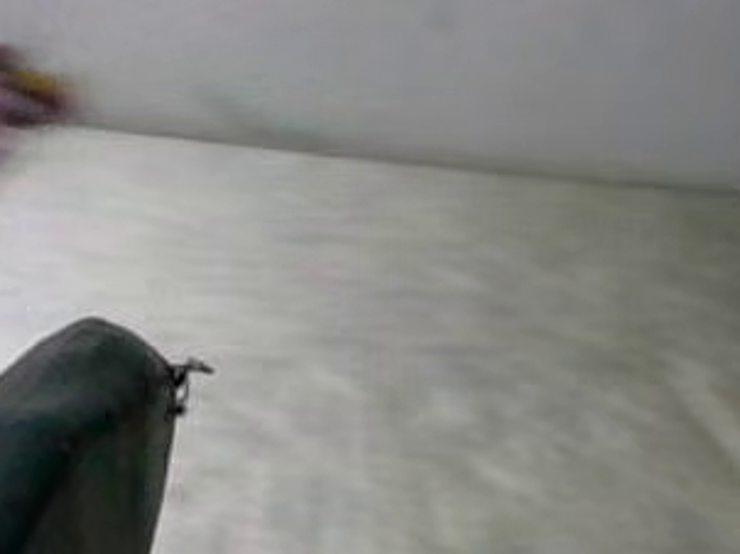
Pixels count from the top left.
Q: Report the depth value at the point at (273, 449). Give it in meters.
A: 0.765 m
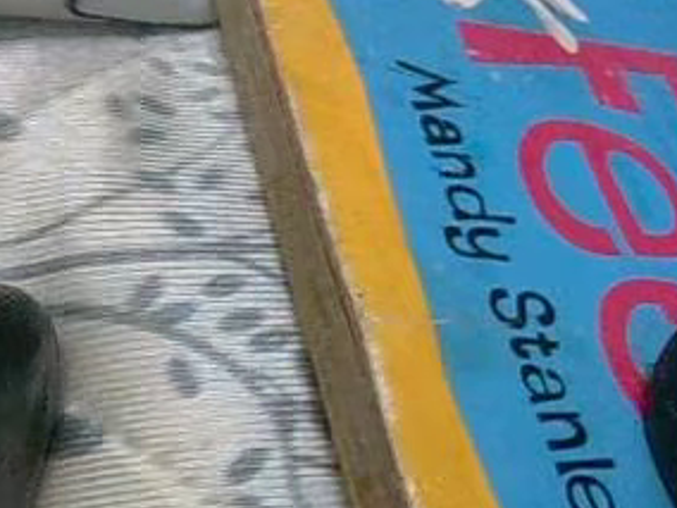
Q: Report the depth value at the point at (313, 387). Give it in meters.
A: 0.109 m
